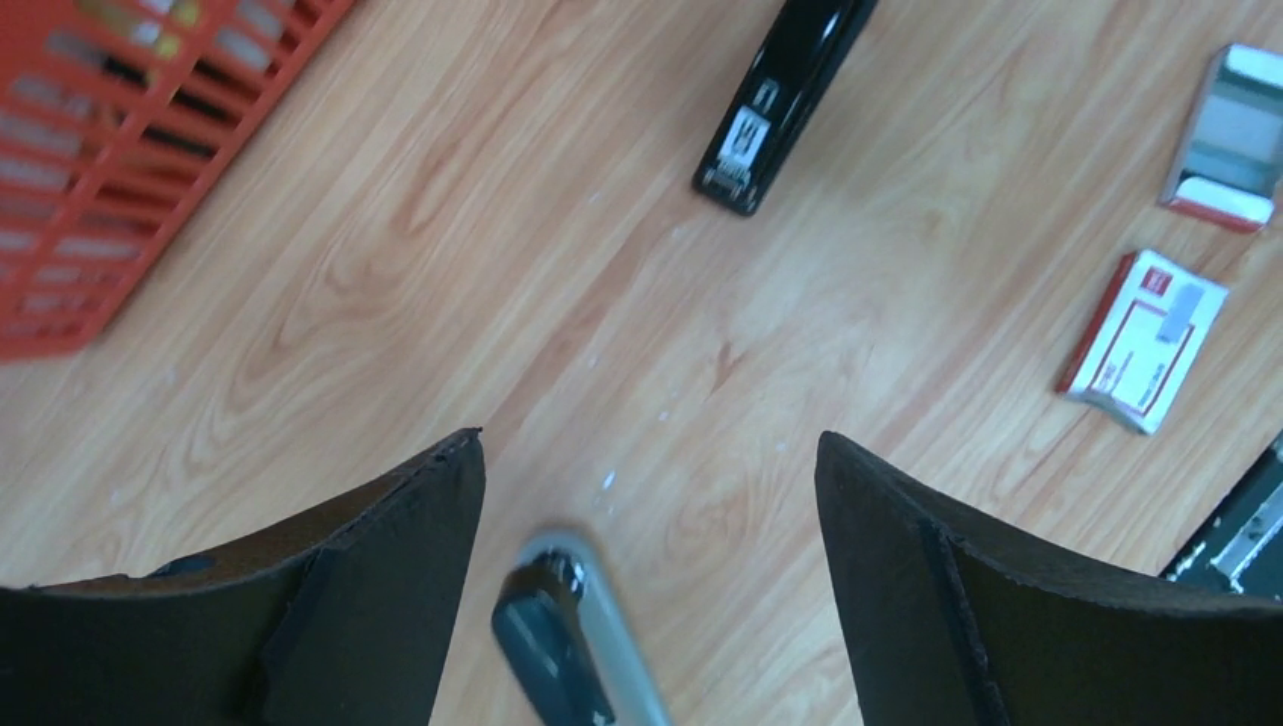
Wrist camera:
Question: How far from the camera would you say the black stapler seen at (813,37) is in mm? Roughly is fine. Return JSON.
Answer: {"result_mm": 246}

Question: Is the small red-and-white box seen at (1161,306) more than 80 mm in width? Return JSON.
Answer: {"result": false}

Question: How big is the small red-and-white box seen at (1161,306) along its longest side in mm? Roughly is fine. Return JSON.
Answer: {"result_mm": 66}

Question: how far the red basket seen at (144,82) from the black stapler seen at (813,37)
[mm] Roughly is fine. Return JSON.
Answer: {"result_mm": 251}

